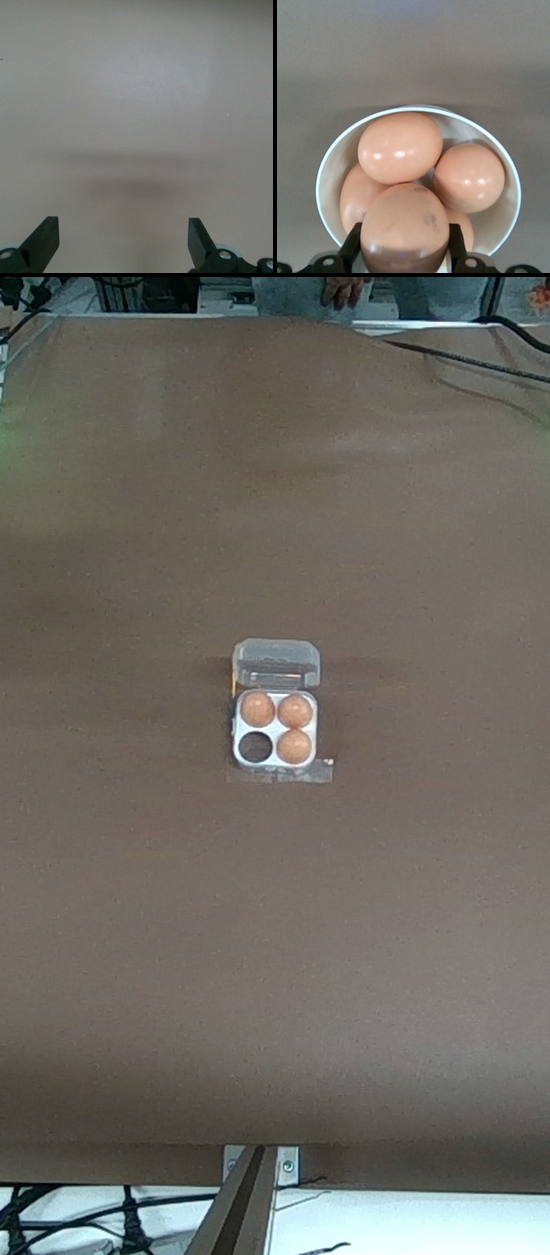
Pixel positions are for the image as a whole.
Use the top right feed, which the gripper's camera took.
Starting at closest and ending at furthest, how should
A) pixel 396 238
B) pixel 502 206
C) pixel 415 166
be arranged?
pixel 396 238
pixel 415 166
pixel 502 206

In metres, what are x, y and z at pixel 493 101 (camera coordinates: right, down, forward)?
(0.053, -0.023, 0.183)

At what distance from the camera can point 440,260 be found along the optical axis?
0.427 feet

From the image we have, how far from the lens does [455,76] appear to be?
17.8cm

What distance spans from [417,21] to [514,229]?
171 mm

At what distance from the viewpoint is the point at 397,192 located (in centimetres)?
14.3

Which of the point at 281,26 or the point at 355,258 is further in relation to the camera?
the point at 281,26

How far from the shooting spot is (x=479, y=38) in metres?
0.169

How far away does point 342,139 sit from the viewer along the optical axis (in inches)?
5.99

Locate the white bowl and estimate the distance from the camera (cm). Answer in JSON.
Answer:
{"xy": [327, 172], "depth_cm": 16.6}

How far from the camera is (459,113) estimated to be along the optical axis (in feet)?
0.614

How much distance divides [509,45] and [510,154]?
74 mm

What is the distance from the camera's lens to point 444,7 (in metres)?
0.164

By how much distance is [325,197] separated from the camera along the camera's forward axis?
172 millimetres

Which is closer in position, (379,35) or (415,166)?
(415,166)

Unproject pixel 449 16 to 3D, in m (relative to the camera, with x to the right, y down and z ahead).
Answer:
(0.021, -0.071, 0.165)

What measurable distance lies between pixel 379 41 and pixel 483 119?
8.3 cm
